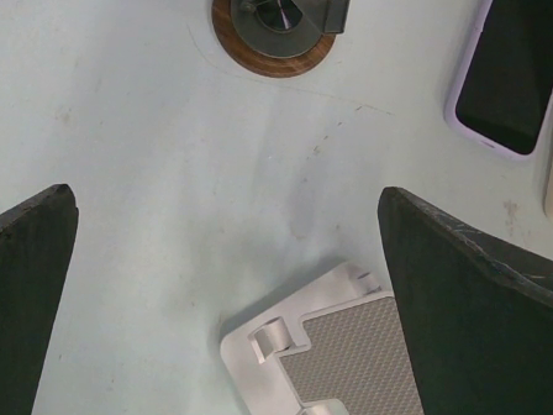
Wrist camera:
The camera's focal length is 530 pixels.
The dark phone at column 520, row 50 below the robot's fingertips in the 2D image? No.
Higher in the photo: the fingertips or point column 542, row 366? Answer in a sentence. In the photo, the fingertips appear higher than point column 542, row 366.
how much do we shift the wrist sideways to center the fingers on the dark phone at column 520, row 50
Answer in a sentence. Lining my fingers up with the dark phone at column 520, row 50 takes a sideways move of 231 millimetres right.
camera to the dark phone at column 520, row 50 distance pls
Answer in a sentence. The distance between the camera and the dark phone at column 520, row 50 comes out to 415 millimetres.
